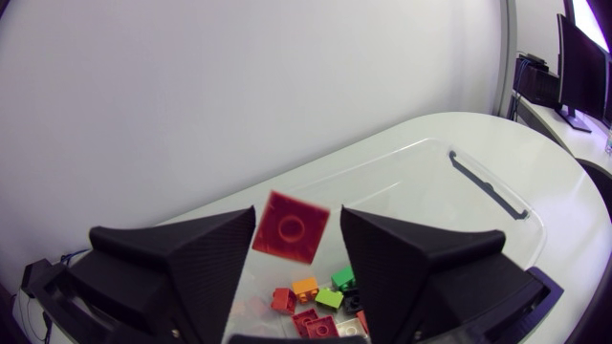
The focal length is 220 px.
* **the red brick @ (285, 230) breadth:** 3.0 centimeters.
